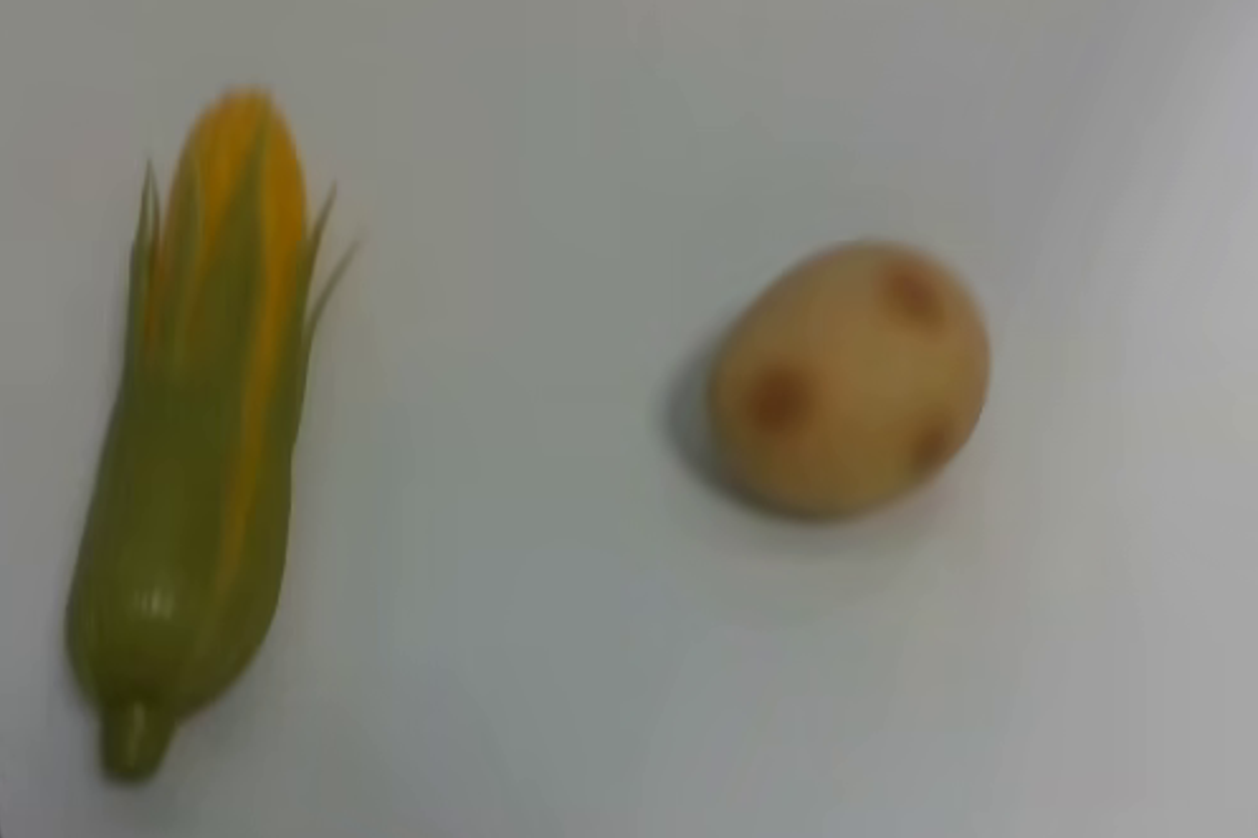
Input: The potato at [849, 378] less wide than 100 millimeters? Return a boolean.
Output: true
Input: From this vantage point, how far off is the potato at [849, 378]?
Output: 37.4 centimeters
